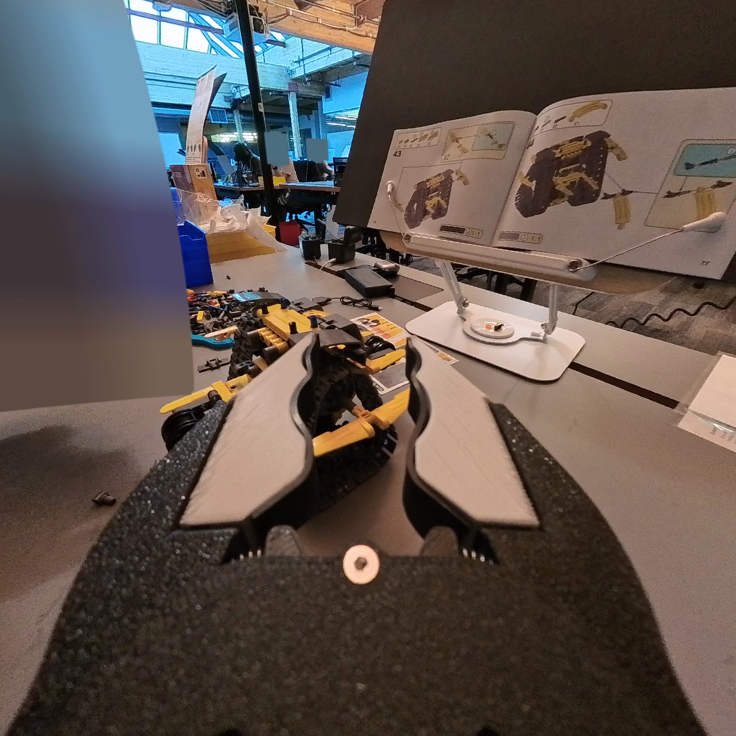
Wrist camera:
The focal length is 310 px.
* **nearer item, the black charger located at (366,280) vs the propped instruction booklet located at (557,175):** the propped instruction booklet
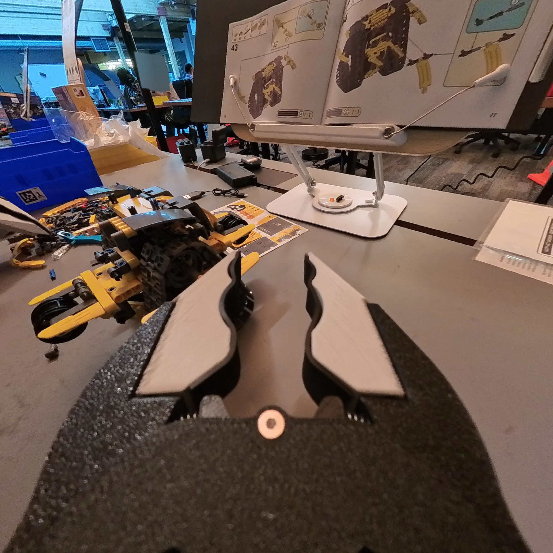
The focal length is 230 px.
* **nearer item, pixel (473,302) vs the white stand located at (338,206):** pixel (473,302)
